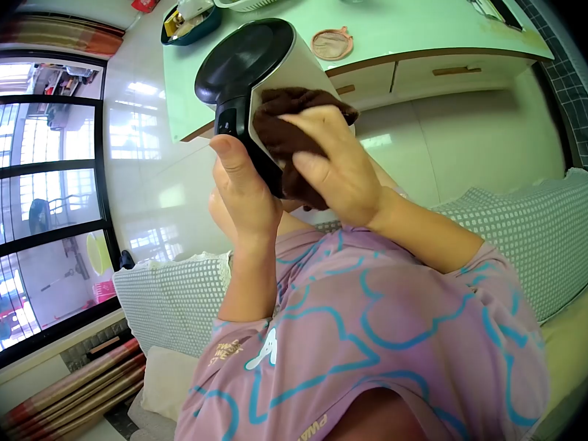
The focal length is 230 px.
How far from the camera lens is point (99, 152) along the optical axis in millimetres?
1284

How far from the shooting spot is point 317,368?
0.577ft

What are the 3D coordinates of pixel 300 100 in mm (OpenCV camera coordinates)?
(8, -115, 195)

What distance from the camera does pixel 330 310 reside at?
0.235m

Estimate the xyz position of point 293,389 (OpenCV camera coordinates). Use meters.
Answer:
(0.002, 0.153, 0.162)

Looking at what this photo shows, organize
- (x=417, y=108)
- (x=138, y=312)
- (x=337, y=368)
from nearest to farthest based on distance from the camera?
(x=337, y=368) < (x=417, y=108) < (x=138, y=312)

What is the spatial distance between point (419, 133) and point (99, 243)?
225.6 cm

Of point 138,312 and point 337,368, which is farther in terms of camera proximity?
point 138,312

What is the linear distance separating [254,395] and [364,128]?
35.04 inches

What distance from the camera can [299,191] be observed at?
21.7 centimetres

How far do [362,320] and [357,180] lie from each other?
0.451 feet

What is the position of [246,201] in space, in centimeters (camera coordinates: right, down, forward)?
(-4.3, -1.7, 19.9)

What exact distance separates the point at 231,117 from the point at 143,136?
15.100ft

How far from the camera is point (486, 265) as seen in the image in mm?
204

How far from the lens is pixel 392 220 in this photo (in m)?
0.233

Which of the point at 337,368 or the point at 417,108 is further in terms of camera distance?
the point at 417,108

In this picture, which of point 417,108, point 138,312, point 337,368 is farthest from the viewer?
point 138,312

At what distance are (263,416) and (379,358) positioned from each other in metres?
0.117

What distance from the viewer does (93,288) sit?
4.876ft

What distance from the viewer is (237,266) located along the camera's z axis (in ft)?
0.862

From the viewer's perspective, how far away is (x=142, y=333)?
2.839 feet

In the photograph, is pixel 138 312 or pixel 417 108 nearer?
pixel 417 108

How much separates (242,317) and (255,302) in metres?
0.036
